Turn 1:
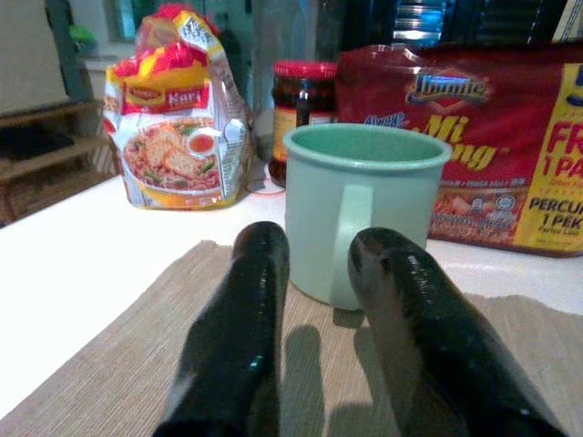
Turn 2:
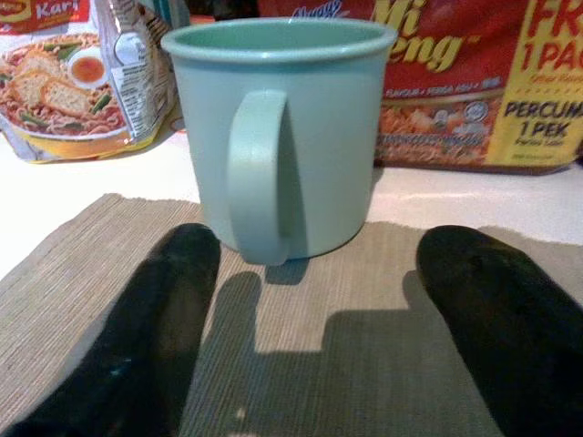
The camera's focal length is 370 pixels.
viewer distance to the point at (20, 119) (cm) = 21.4
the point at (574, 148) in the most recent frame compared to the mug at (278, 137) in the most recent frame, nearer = mug at (278, 137) in the most recent frame
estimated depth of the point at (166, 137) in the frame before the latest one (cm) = 27.0
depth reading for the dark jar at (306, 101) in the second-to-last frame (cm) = 30.4
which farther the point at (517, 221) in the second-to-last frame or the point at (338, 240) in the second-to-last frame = point at (517, 221) in the second-to-last frame
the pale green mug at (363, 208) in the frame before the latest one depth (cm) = 15.1
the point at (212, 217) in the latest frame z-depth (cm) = 14.6
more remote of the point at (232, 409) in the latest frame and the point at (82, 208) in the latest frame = point at (82, 208) in the latest frame
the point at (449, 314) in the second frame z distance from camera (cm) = 8.6
